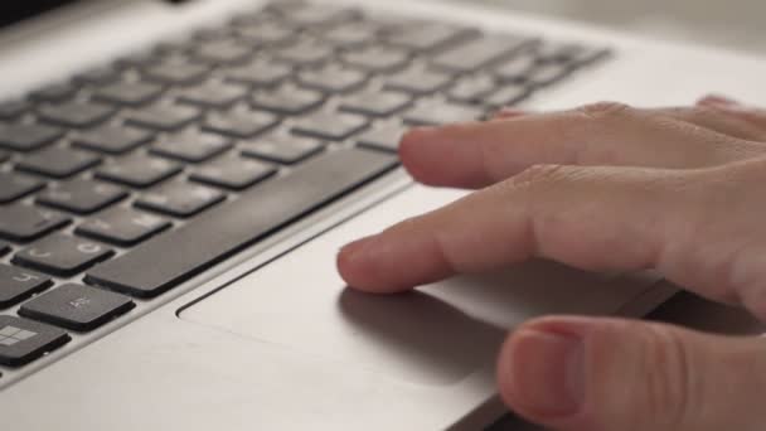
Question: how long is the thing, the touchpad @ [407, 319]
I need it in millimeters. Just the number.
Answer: 92

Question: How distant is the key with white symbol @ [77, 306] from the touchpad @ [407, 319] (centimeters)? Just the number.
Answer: 6.5

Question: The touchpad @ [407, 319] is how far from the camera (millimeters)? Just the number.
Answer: 354

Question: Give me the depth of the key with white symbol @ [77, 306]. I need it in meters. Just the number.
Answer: 0.357

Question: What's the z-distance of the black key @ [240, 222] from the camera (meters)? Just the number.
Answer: 0.397

